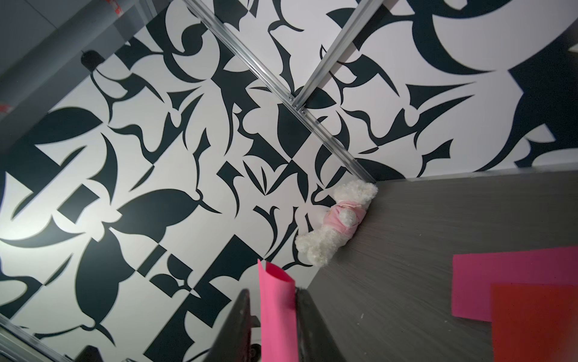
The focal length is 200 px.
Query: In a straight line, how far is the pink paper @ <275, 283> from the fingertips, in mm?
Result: Approximately 15 mm.
